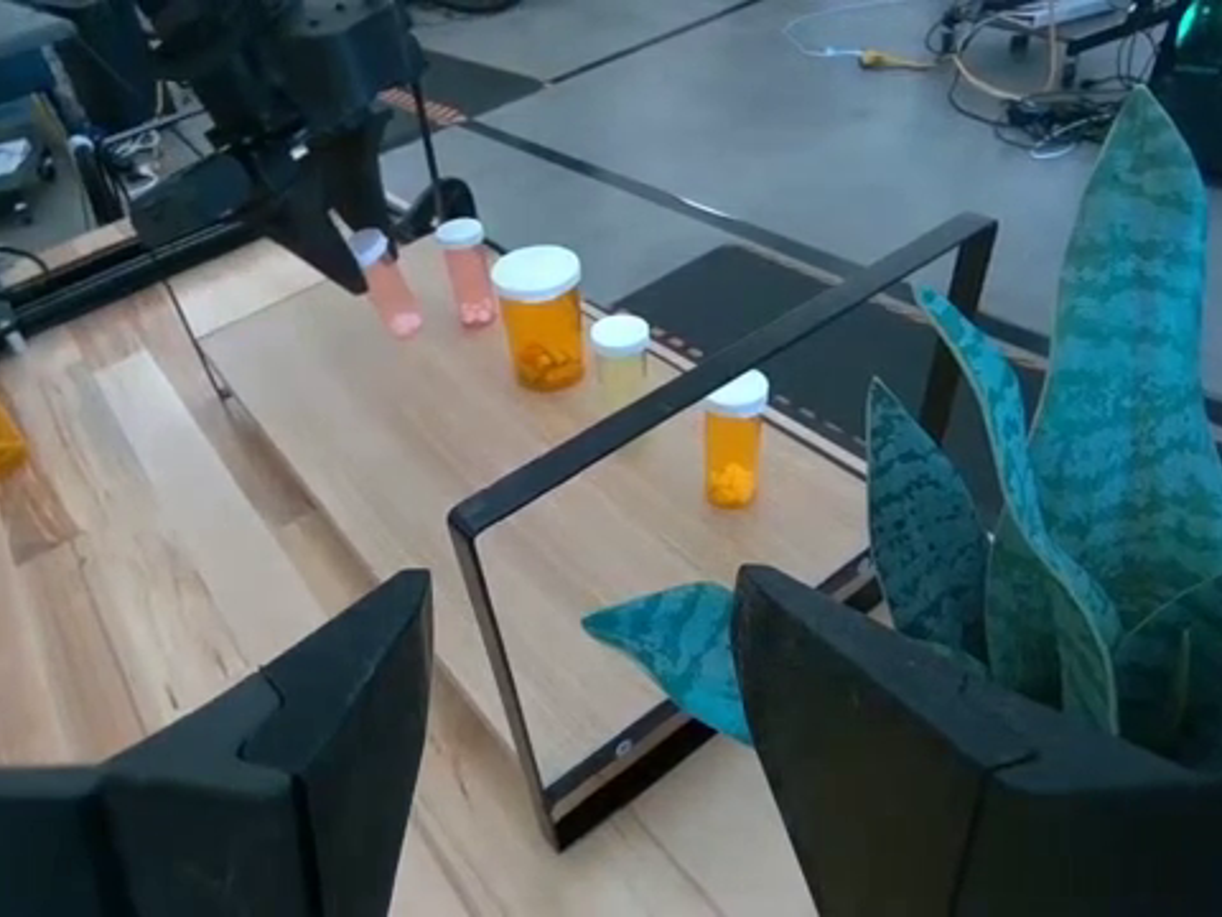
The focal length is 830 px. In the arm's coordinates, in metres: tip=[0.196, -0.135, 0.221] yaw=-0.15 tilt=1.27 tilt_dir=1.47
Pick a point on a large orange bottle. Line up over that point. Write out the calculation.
Large orange bottle: at (540, 312)
Spot straight below the gripper: below the picture
Error right in the picture ≈ -0.016 m
Error up in the picture ≈ 0.297 m
Picture right, in the arm's axes = (cos(yaw), sin(yaw)) = (cos(-0.15), sin(-0.15)) = (0.989, -0.149)
Picture up, in the arm's axes = (-sin(yaw), cos(yaw)) = (0.149, 0.989)
Move = error right × picture right + error up × picture up = -0.016 × (0.989, -0.149) + 0.297 × (0.149, 0.989) = (0.028, 0.296) m
Target = tip + move = (0.196, -0.135) + (0.028, 0.296) = (0.224, 0.161) m
Distance to move = √(0.028² + 0.296²) = 0.297 m
Lined up already (within 0.02 m)? 0.297 ≥ 0.02, so no
